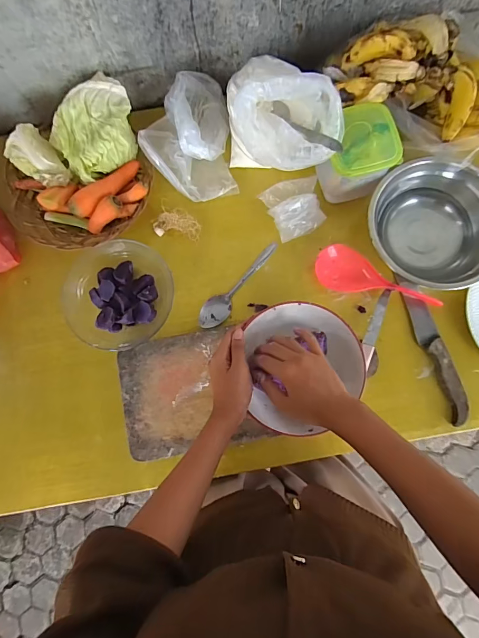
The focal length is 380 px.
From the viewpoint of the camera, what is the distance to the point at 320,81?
46.1 cm

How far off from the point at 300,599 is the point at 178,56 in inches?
26.11

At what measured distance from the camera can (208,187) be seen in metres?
0.619

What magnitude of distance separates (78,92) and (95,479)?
556 millimetres

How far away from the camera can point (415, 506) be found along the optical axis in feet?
1.212

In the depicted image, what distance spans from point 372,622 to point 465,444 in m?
1.316

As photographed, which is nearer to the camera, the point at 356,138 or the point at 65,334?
the point at 356,138

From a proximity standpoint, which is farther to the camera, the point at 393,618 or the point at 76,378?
the point at 76,378

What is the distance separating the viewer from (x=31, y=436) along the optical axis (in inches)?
22.16

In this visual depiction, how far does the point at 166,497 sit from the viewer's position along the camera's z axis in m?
0.391

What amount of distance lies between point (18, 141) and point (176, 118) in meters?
0.233

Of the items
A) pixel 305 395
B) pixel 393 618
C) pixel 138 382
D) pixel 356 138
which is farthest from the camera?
pixel 138 382

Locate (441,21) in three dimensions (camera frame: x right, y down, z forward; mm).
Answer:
(256, -377, 484)

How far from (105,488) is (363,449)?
37.9 centimetres

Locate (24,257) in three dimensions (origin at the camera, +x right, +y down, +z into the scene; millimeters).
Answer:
(-340, -98, 602)

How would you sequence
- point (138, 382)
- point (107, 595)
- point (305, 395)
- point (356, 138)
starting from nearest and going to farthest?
1. point (107, 595)
2. point (305, 395)
3. point (356, 138)
4. point (138, 382)

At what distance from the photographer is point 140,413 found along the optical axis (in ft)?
1.810

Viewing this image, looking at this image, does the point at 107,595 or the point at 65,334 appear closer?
the point at 107,595

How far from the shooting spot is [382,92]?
525 millimetres

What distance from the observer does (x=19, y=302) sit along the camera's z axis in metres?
0.602

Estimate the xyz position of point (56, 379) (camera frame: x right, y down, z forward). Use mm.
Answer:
(-276, 92, 574)

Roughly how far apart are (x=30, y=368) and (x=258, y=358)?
0.357 m

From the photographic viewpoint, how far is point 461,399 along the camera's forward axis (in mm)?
545
